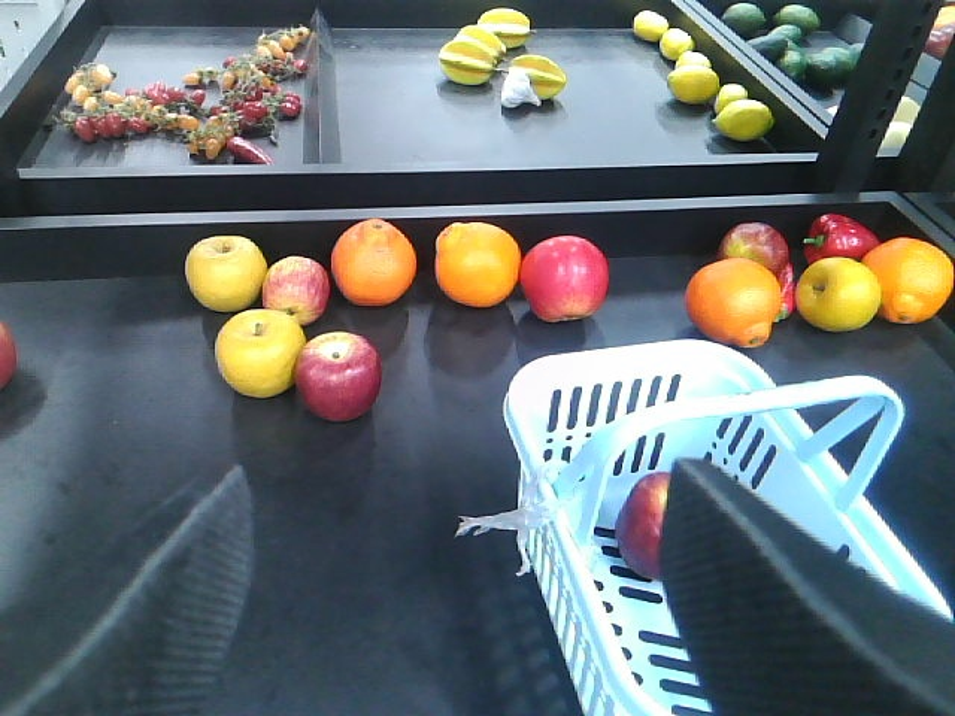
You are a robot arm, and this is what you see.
Q: Suppose a cable pulls the yellow apple and the handle toward the lens at the same speed. Does the handle arrive first?
A: Yes
Q: Pushing the handle over toward the yellow apple: left or right, camera view?
A: Left
Q: After the handle and the yellow apple trade places, the yellow apple ends up on which side of where it started in the image, right or left?
A: Right
Q: Advising a photographer using on-camera flash on two matching objects: which risks being underexposed, the yellow apple or the handle?
A: The yellow apple
